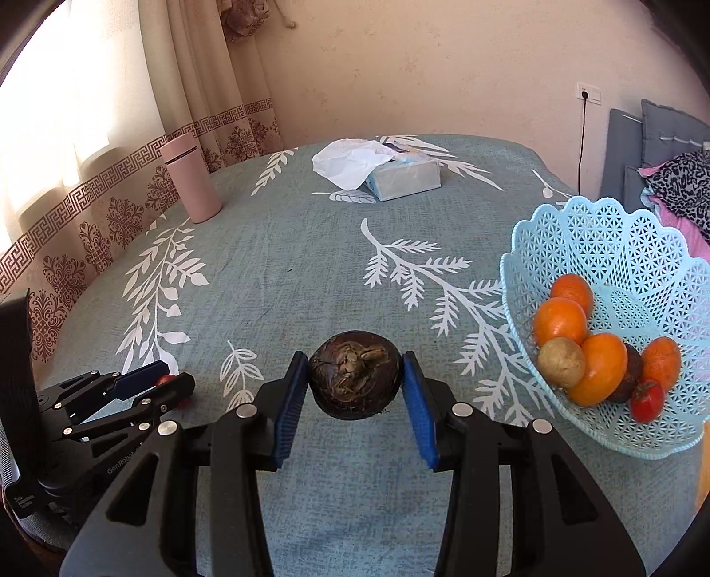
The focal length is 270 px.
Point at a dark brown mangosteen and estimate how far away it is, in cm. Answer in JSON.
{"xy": [355, 375], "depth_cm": 10.3}
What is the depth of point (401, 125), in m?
1.032
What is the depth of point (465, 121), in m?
0.965
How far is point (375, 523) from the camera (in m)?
0.103
